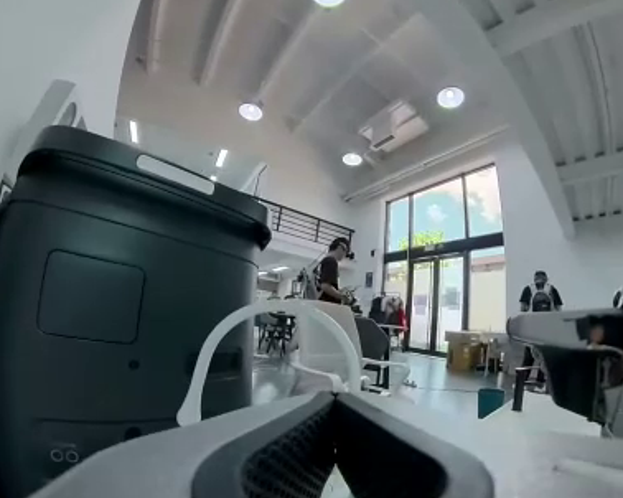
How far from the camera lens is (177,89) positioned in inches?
177.61

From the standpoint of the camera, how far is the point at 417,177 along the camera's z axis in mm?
5692

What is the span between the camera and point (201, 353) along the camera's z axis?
0.892ft

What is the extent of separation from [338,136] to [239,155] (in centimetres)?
240.8

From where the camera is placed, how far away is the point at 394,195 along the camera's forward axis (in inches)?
250.34

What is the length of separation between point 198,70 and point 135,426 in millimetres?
6142

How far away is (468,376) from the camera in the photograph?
3.14m

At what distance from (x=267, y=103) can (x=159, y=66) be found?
2470 millimetres

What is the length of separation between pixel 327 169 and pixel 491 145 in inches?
162.05

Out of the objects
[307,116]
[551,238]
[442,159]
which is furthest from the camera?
[307,116]

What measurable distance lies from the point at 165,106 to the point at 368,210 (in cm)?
556.7

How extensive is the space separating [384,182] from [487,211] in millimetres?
2625

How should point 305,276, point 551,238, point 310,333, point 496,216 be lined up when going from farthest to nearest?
point 496,216 → point 551,238 → point 305,276 → point 310,333

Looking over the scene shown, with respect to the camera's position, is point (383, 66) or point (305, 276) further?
point (383, 66)

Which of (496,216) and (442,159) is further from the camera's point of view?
(442,159)

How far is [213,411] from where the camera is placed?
0.41m

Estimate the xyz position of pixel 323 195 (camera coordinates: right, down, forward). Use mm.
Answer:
(328, -1474, 6786)

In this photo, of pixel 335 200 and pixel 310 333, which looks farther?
pixel 335 200

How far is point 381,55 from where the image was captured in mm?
3806

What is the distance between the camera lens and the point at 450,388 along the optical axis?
2715 mm

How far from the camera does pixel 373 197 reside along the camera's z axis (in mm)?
6922

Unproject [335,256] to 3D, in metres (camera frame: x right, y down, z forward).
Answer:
(0.232, 0.071, 2.427)

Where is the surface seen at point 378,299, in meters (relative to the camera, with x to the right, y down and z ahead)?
(1.616, 1.216, 5.818)
